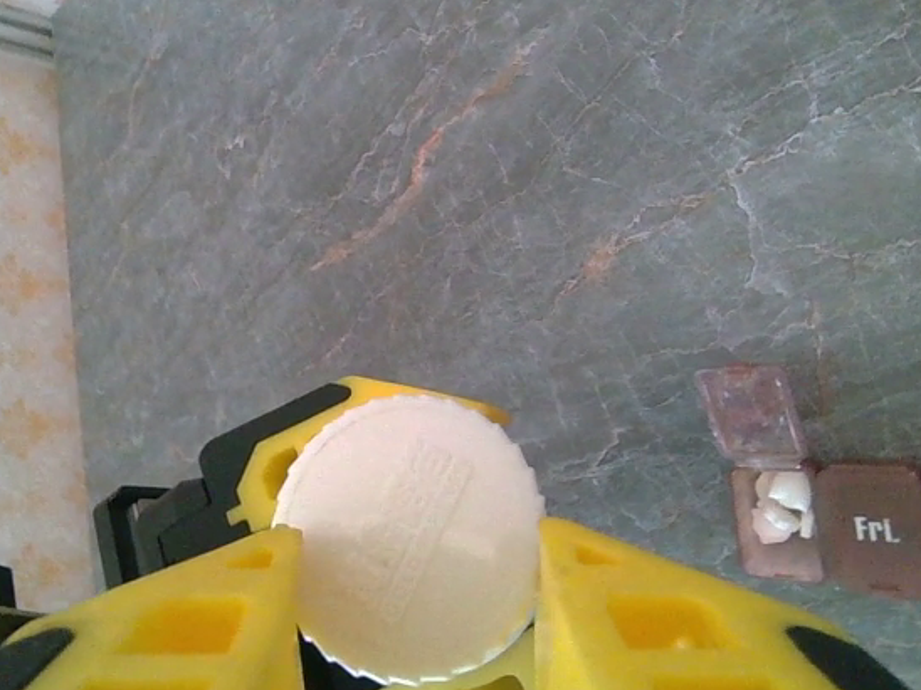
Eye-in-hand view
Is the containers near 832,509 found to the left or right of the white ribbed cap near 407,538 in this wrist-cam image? Right.
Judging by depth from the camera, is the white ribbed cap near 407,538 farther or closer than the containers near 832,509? Closer.
